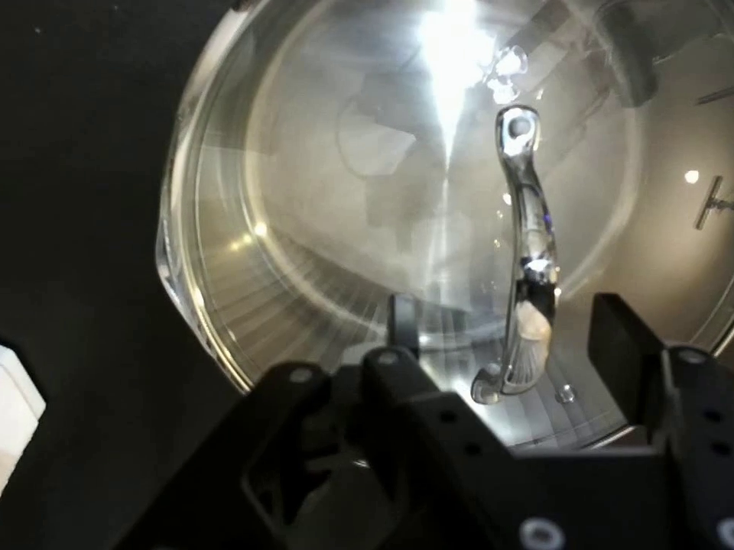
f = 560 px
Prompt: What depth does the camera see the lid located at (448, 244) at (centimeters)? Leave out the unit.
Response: 33.7

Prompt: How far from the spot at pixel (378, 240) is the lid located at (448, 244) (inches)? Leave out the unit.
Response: 1.7

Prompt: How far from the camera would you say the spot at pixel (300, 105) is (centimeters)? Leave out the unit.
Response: 30.1

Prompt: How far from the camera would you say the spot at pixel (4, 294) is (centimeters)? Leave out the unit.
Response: 36.4

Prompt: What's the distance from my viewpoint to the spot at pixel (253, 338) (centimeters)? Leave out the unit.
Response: 27.5

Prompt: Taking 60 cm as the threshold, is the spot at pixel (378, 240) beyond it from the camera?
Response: No

